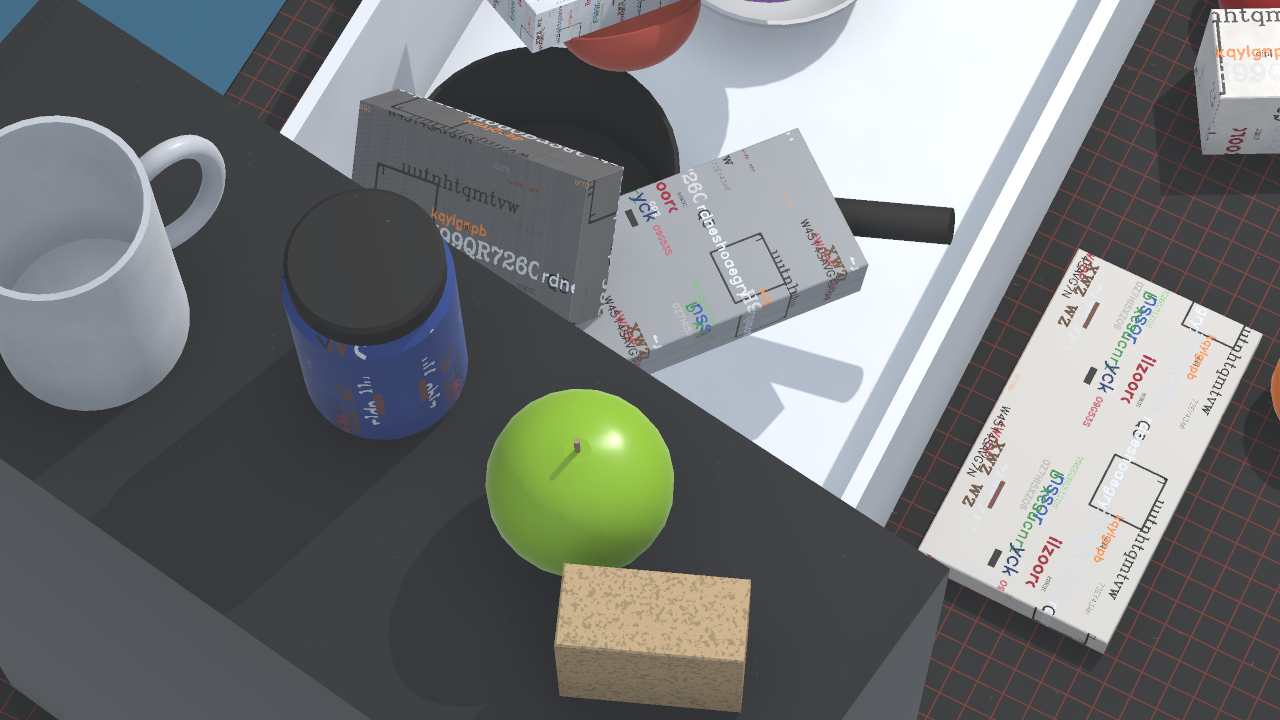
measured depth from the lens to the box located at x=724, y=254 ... 1.88 m
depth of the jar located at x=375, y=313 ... 1.29 m
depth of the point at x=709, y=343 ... 1.89 m
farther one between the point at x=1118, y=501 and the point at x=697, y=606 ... the point at x=1118, y=501
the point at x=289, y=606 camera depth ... 1.36 m
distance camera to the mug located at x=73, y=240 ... 1.43 m
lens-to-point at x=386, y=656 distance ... 1.35 m
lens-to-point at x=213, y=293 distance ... 1.42 m
